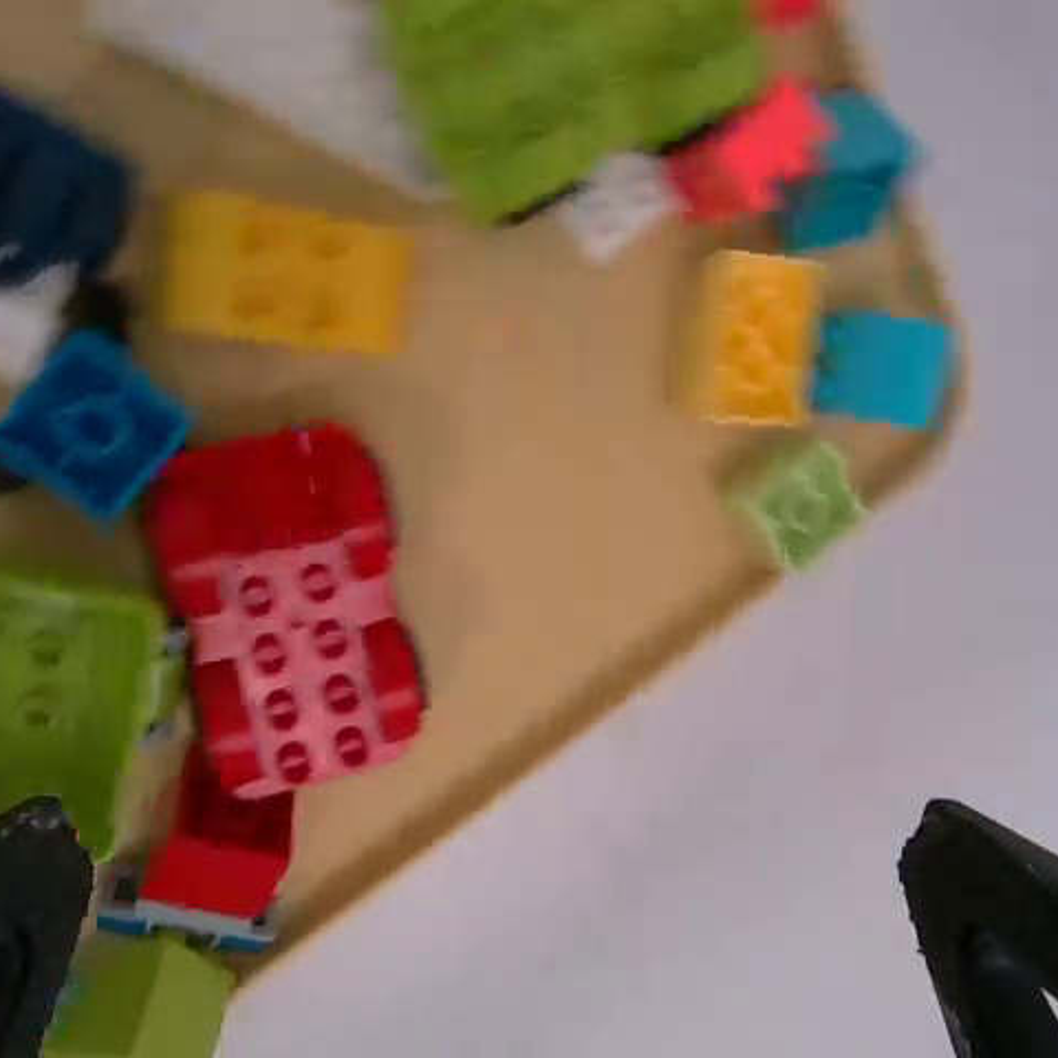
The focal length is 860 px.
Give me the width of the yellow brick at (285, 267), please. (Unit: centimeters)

The yellow brick at (285, 267): about 3cm.

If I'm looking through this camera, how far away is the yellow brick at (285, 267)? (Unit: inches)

It's about 8in away.

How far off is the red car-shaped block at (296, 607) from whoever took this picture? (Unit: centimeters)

I'd say 22cm.

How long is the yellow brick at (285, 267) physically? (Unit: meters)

0.06m.

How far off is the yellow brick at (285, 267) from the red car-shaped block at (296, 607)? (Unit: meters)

It's about 0.08m.

